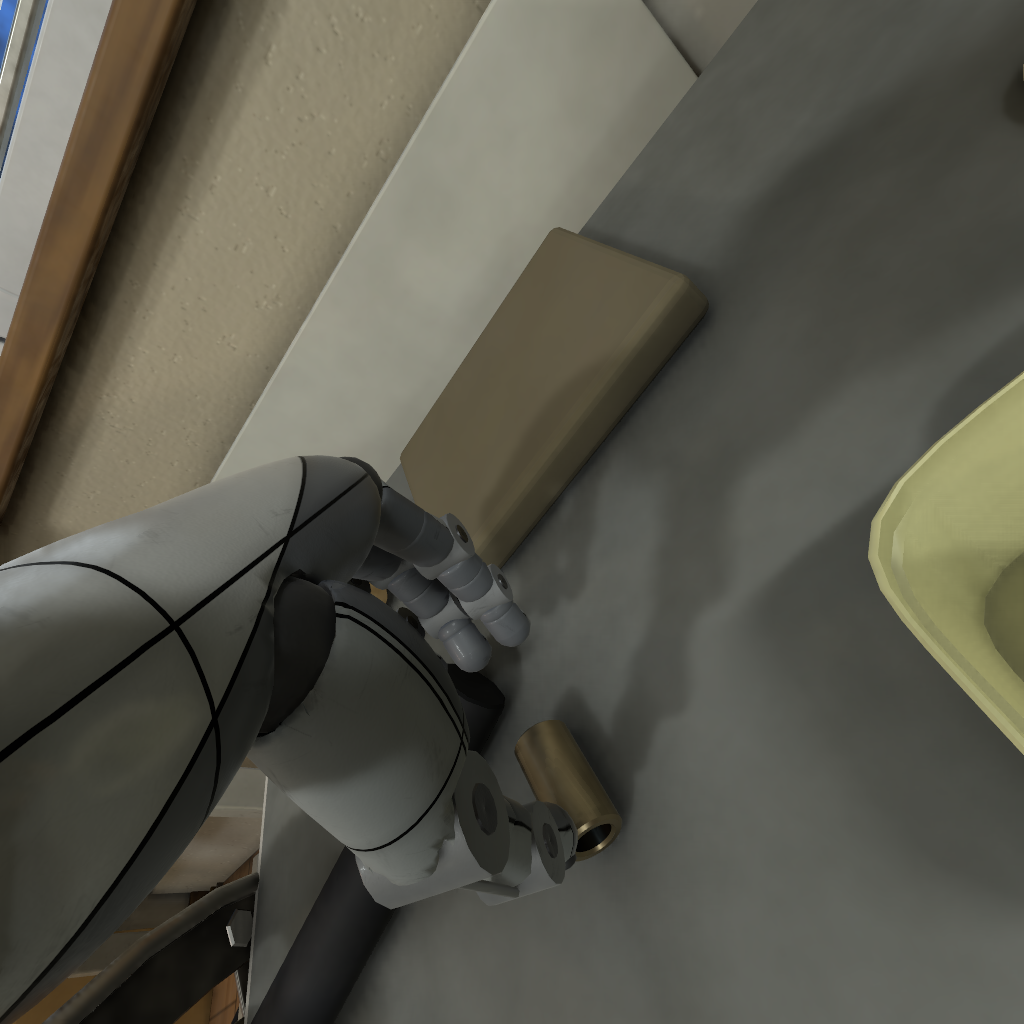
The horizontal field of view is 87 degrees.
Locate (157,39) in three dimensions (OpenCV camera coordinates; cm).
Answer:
(-24.7, -33.0, 37.7)

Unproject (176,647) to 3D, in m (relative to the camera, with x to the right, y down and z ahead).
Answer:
(-0.037, 0.015, 0.060)

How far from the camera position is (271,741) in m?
0.078

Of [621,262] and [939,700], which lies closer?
[939,700]

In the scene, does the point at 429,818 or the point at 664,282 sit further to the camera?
the point at 664,282

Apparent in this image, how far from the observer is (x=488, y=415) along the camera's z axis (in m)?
0.295

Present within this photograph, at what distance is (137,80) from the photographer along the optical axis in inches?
15.26

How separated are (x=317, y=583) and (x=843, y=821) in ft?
0.456

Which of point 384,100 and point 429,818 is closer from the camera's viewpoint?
point 429,818

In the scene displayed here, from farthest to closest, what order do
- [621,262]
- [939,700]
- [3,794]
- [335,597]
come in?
[621,262] → [939,700] → [335,597] → [3,794]

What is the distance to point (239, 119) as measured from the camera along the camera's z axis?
1.478 feet

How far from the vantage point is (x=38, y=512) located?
638mm

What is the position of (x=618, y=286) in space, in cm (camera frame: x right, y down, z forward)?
(4.9, -10.3, 24.6)

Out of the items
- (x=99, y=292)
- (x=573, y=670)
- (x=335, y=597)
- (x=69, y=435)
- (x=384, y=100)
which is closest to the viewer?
(x=335, y=597)

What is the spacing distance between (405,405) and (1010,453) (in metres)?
0.551

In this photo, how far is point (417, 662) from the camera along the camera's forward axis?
0.090m

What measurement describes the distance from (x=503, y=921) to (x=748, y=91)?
1.263ft

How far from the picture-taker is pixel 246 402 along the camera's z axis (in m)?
0.611

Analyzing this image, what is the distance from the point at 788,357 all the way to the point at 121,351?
24.24 inches

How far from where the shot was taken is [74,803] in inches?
1.89

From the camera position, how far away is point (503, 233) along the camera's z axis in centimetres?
50.8

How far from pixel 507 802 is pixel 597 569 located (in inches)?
4.77

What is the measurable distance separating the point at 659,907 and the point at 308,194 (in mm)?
578
